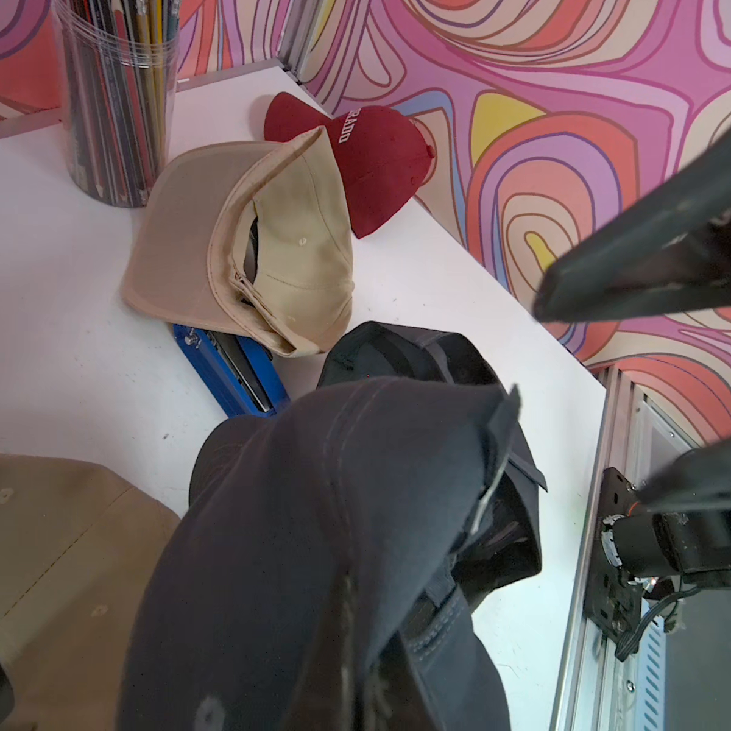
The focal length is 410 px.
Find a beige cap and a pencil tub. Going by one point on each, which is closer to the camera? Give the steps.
Beige cap: at (225, 186), depth ≈ 38.1 cm
Pencil tub: at (116, 67), depth ≈ 30.0 cm
Depths: 30.0 < 38.1
Answer: pencil tub
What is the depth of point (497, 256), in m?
0.699
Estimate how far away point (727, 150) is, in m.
0.080
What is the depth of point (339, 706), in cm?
5.8
